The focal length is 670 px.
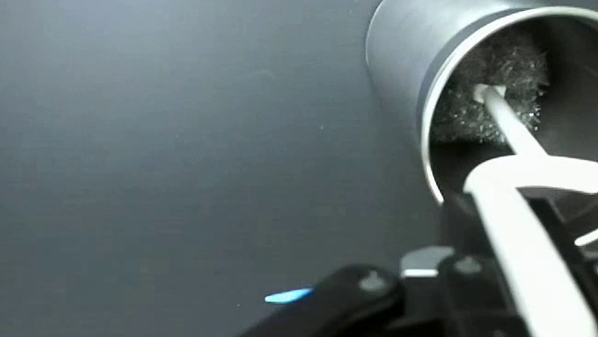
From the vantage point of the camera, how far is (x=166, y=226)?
1.570 ft

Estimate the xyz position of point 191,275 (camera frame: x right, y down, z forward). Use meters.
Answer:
(-0.074, 0.076, 0.490)

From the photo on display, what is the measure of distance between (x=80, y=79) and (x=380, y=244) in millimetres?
227

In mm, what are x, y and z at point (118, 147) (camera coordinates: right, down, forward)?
(-118, -14, 463)

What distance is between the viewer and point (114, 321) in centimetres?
50.3

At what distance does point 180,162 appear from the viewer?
0.464m

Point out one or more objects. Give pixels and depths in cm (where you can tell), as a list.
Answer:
- brush (537,265): 12.6 cm
- flask (421,27)

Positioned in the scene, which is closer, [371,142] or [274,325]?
[274,325]

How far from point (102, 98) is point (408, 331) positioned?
37.2cm

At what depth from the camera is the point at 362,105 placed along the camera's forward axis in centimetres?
44.6

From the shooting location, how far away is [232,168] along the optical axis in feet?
1.522

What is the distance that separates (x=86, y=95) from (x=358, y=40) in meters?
0.178

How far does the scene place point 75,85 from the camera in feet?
1.481

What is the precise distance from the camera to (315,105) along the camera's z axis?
1.470ft

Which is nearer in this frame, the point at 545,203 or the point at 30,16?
the point at 545,203

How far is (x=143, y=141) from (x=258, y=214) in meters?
0.089

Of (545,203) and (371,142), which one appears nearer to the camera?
(545,203)

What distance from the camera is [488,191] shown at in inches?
6.35
